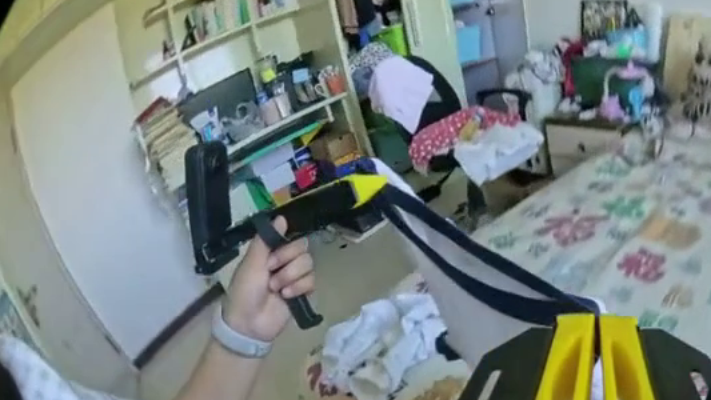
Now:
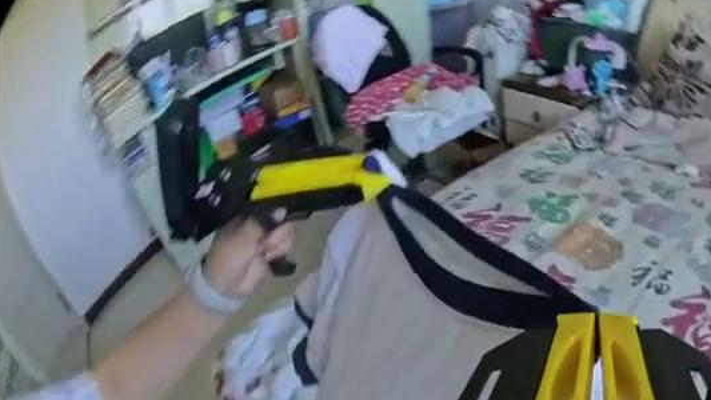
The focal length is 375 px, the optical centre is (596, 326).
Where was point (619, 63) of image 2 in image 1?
[648, 90]
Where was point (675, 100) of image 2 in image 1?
[708, 113]
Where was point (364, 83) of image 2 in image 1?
[421, 125]
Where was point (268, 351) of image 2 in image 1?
[374, 335]
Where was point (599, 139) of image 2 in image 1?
[649, 153]
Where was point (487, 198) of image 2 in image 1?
[562, 206]
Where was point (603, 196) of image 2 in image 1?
[668, 195]
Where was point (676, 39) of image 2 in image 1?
[699, 59]
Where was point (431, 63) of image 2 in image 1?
[478, 106]
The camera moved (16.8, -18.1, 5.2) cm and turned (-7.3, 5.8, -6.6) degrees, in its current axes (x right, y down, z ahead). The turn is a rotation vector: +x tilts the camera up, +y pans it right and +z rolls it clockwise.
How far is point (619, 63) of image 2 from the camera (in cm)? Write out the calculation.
Match in image 1: (648, 90)
Lens distortion: too large to triangulate
Estimated depth ≈ 167.6 cm
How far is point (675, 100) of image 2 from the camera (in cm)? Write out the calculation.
Match in image 1: (708, 113)
Lens distortion: too large to triangulate
Estimated depth ≈ 153.5 cm
